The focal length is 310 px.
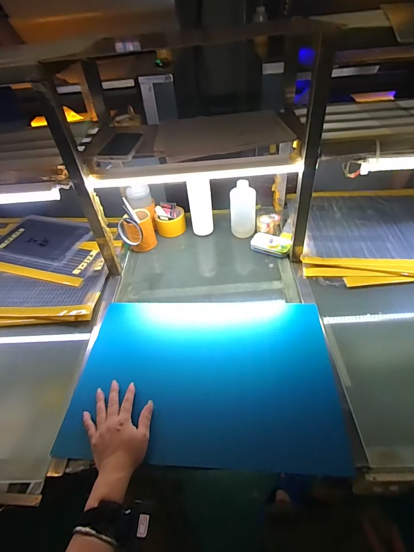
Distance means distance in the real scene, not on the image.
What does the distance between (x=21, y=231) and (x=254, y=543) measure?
1165mm

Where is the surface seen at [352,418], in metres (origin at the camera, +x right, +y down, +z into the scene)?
(0.253, 0.248, 0.533)

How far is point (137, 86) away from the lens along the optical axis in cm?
144.2

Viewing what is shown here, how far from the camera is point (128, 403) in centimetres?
55.7

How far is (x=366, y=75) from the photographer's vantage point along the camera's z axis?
5.156ft

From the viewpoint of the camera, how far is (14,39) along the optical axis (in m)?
1.156

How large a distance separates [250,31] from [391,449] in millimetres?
2199

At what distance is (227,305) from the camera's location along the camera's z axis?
75.4cm

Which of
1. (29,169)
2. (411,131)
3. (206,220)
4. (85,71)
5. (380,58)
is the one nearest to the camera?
(411,131)

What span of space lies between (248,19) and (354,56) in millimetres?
754

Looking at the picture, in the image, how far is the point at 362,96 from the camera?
1.640 m

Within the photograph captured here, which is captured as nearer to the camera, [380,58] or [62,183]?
[62,183]

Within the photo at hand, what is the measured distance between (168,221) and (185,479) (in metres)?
0.800

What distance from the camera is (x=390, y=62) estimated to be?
4.872 ft

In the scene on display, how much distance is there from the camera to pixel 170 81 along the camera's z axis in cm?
142.4

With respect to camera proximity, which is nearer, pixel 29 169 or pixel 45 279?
pixel 45 279

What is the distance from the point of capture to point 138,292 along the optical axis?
0.814m

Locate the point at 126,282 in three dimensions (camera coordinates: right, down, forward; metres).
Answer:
(-0.219, 0.018, 0.830)

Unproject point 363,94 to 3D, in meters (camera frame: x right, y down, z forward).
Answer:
(0.836, -0.970, 1.634)

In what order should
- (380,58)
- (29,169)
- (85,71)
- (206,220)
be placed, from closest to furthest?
(85,71), (206,220), (29,169), (380,58)

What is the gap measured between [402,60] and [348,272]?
1.347m

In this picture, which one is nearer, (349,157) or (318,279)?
(349,157)

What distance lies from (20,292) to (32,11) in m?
1.797
